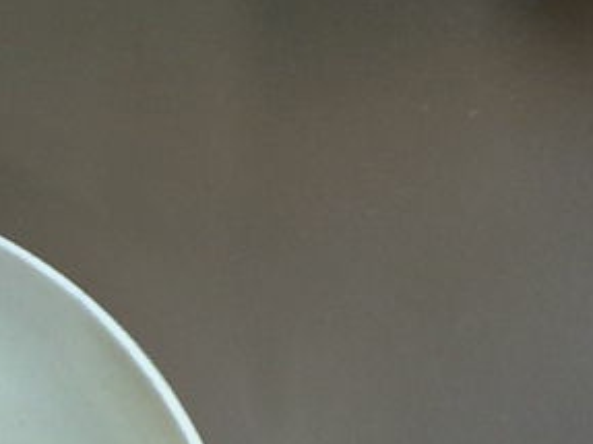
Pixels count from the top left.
Tell me the distance from the viewpoint to the point at x=399, y=265. Use cm.
21.7
Estimate the distance between the camera and the point at x=463, y=378. Use cm.
21.4
How far does the camera sit from the point at x=348, y=381, in cm?
21.9
Please tell me the depth of the point at x=127, y=186 as seen from the camera. Use cm.
23.0
Judge whether the point at x=375, y=79 lies more than 9.9 centimetres away from the camera.
Yes
Find the depth of the point at x=467, y=46. Use cm.
21.4
what is distance of the point at x=459, y=141 to the camera
Use cm.
21.5
